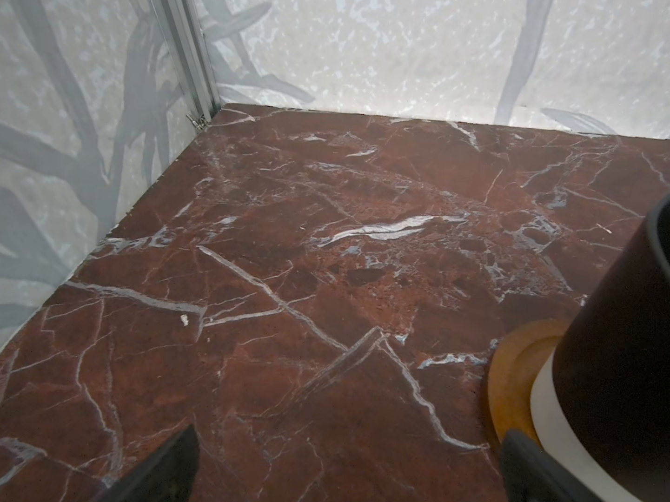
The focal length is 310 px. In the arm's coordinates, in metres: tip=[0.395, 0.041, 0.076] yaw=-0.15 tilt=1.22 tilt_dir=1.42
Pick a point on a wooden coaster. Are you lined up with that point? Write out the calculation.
Wooden coaster: at (524, 348)
Going straight down, the gripper lands at: (346, 496)
Offset right in the picture ≈ 0.101 m
Offset up in the picture ≈ 0.063 m
Picture right, in the arm's axes = (cos(yaw), sin(yaw)) = (cos(-0.15), sin(-0.15)) = (0.989, -0.149)
Picture up, in the arm's axes = (-sin(yaw), cos(yaw)) = (0.149, 0.989)
Move = offset right · picture right + offset up · picture up = 0.101 · (0.989, -0.149) + 0.063 · (0.149, 0.989) = (0.109, 0.047) m
New position = tip + move = (0.395, 0.041) + (0.109, 0.047) = (0.504, 0.088) m
Distance to move = √(0.109² + 0.047²) = 0.119 m
Lined up (within 0.02 m)? 0.119 ≥ 0.02, so no
